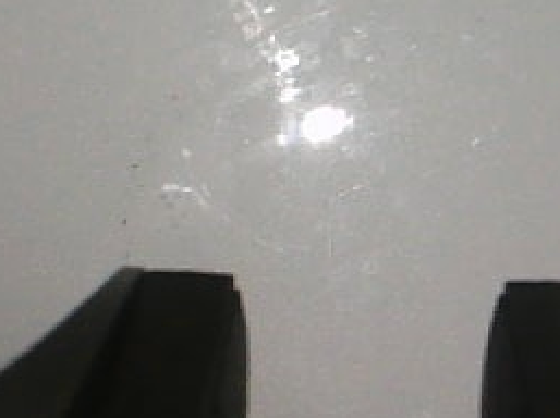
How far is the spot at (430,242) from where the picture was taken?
34 centimeters
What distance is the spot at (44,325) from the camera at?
35 centimeters
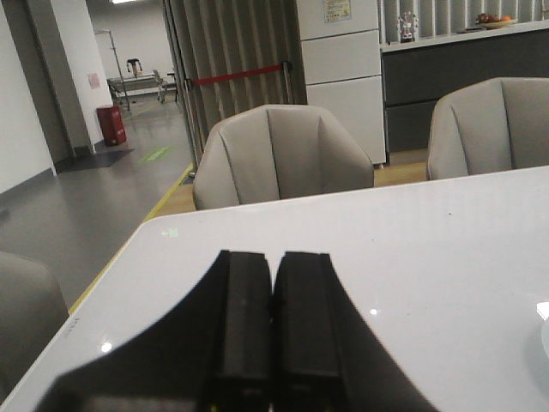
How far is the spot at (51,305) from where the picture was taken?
74 centimeters
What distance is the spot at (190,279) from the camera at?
67 centimeters
